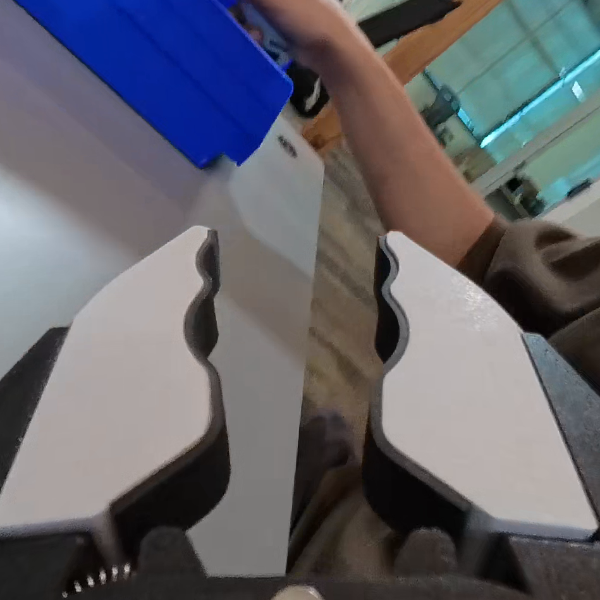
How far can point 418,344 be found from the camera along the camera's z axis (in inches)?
3.53

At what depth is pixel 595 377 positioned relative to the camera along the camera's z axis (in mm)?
321

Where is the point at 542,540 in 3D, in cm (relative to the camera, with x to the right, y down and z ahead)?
(2.9, 2.9, 6.3)

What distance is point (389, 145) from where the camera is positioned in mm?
441

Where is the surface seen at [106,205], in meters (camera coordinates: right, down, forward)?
(-0.109, -0.055, 0.288)

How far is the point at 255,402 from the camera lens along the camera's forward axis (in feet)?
0.954

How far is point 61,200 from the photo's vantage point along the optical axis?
263 mm

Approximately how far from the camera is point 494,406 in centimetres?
7.9

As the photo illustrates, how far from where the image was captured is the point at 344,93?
1.423ft

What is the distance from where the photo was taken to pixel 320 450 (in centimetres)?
42.1

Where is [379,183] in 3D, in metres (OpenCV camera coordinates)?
(0.074, -0.108, 0.461)

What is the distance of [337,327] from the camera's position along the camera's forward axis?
2146mm
